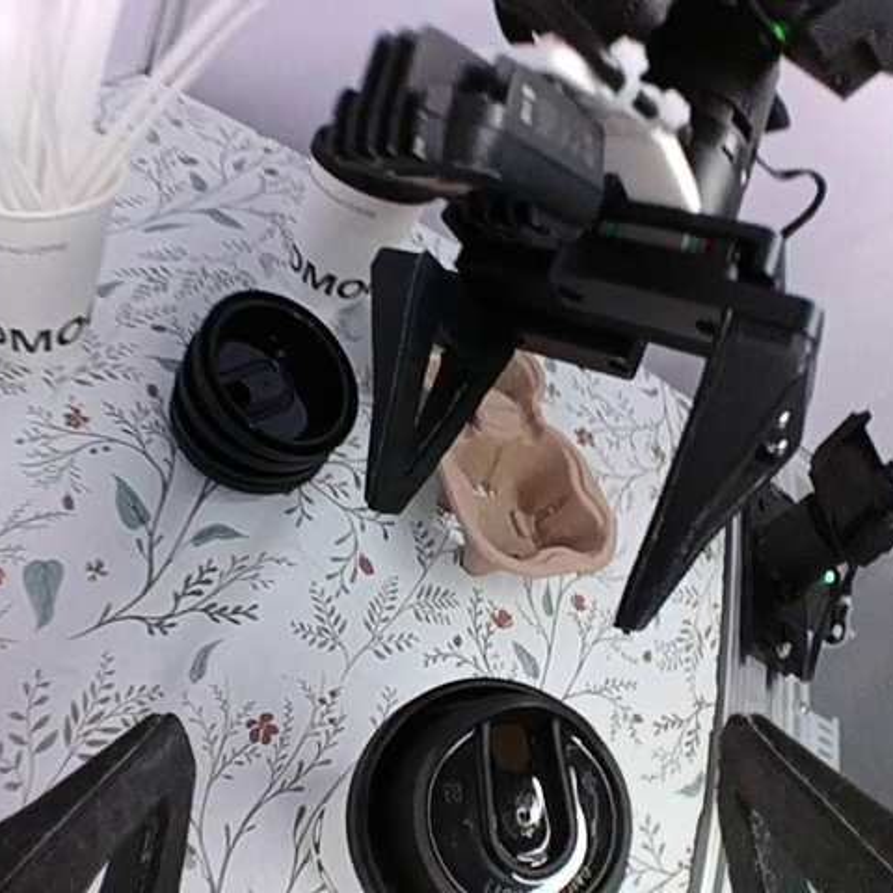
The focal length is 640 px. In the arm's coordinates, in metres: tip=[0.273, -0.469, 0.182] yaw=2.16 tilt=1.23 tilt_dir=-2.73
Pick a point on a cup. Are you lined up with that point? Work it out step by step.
Cup: at (34, 259)
Where the gripper would land if it went straight down: (262, 839)
Offset right in the picture ≈ -0.163 m
Offset up in the picture ≈ 0.195 m
Picture right, in the arm's axes = (cos(yaw), sin(yaw)) = (cos(2.16), sin(2.16)) = (-0.556, 0.831)
Picture up, in the arm's axes = (-sin(yaw), cos(yaw)) = (-0.831, -0.556)
Move = offset right × picture right + offset up × picture up = -0.163 × (-0.556, 0.831) + 0.195 × (-0.831, -0.556) = (-0.071, -0.244) m
Target = tip + move = (0.273, -0.469) + (-0.071, -0.244) = (0.202, -0.713) m
Length of the move = √((-0.071)² + (-0.244)²) = 0.254 m
Lined up (within 0.02 m)? 0.254 ≥ 0.02, so no
